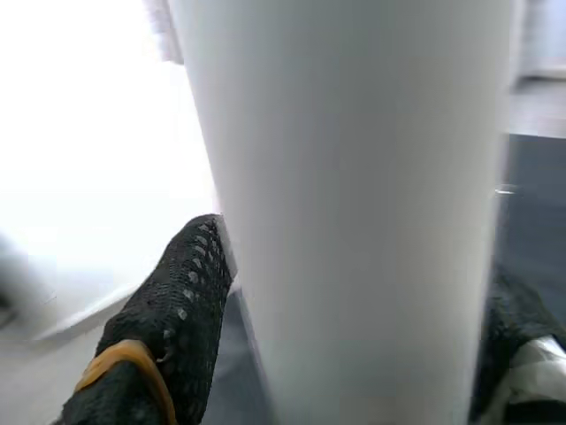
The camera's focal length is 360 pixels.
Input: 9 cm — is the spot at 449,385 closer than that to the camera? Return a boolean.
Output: True
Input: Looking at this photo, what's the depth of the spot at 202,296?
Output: 6.4 cm.
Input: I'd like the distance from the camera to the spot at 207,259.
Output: 7.0 cm.
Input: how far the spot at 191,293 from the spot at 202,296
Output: 0.2 cm.
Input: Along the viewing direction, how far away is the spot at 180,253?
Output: 7.0 cm.
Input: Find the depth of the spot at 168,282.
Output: 6.3 cm.
